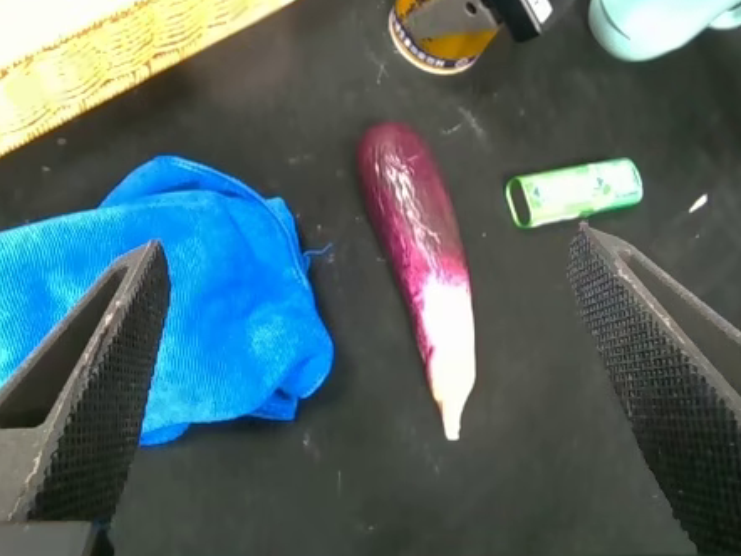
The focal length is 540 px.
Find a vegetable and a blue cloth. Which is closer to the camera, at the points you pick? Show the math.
Vegetable: pixel (408, 203), depth ≈ 28.3 cm
Blue cloth: pixel (243, 362), depth ≈ 23.5 cm
Compare the depths: 23.5 < 28.3
Closer: blue cloth
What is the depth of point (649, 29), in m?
0.348
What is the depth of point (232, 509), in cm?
26.0
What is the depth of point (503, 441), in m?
0.296
